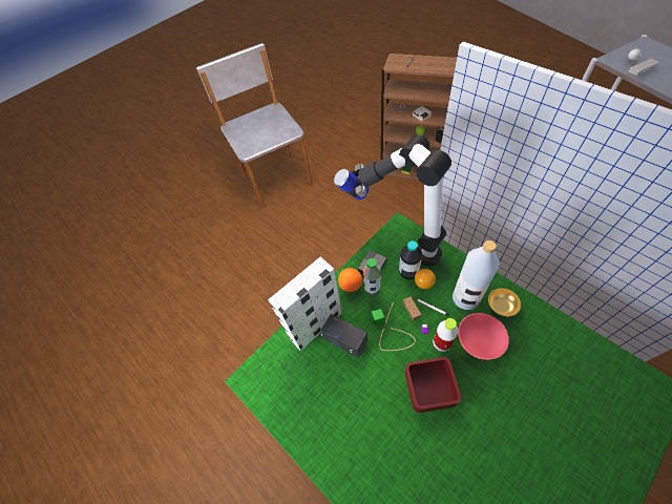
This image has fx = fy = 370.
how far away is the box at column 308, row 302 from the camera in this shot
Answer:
39.8 in
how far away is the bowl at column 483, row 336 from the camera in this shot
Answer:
45.2 in
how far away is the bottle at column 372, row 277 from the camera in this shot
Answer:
45.9 in
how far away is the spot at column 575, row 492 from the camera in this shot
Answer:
36.1 in
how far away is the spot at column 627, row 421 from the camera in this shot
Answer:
39.0 in
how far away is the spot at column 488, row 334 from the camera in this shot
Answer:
45.3 in
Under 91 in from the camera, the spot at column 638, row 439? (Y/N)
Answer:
Y
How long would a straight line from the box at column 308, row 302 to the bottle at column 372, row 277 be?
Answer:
10.0 in
